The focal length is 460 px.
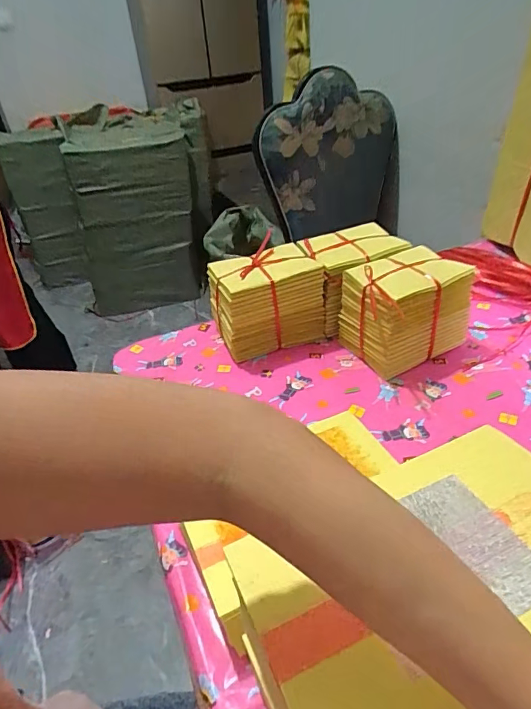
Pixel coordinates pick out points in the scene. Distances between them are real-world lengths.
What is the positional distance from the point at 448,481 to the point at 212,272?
514 millimetres

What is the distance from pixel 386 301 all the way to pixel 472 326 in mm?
222

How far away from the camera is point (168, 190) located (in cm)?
206.5

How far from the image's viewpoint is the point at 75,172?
87.25 inches

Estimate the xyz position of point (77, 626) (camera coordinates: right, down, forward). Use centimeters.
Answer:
(-47.5, 68.8, 116.9)

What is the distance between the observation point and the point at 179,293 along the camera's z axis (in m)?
2.315

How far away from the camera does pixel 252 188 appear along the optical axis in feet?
6.873

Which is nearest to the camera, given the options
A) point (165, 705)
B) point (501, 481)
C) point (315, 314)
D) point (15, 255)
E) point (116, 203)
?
point (501, 481)

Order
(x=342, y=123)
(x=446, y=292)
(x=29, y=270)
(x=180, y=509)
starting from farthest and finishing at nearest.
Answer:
(x=29, y=270) → (x=342, y=123) → (x=446, y=292) → (x=180, y=509)

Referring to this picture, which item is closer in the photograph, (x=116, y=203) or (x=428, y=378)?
(x=428, y=378)

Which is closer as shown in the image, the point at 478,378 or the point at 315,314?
the point at 478,378

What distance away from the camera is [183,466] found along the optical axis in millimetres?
190

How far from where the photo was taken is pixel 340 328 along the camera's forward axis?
760mm

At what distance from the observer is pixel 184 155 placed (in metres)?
2.513

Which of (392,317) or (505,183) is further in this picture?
(505,183)

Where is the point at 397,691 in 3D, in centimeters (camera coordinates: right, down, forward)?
(6.5, 16.5, 22.6)

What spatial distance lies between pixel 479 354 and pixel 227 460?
627mm

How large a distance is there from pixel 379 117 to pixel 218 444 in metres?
1.274

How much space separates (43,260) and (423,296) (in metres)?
2.388

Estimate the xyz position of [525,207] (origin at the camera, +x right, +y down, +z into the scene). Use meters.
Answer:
(0.496, -0.280, 0.879)

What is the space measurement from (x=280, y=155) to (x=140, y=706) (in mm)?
1300

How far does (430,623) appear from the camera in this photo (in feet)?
0.582

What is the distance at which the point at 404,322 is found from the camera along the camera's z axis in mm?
640
